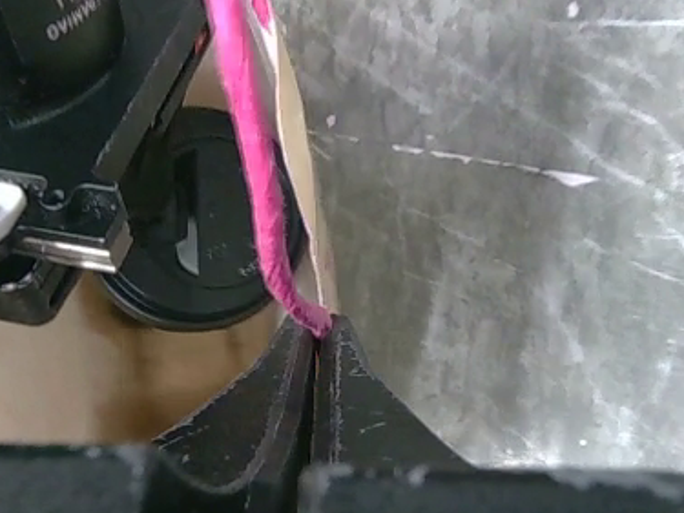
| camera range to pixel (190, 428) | 9 cm. |
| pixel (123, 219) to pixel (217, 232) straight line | 12 cm. |
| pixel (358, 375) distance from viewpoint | 11 cm. |
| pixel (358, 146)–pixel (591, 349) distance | 17 cm. |
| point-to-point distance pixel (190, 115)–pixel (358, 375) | 18 cm. |
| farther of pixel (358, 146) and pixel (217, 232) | Pixel (358, 146). |
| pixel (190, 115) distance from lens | 26 cm. |
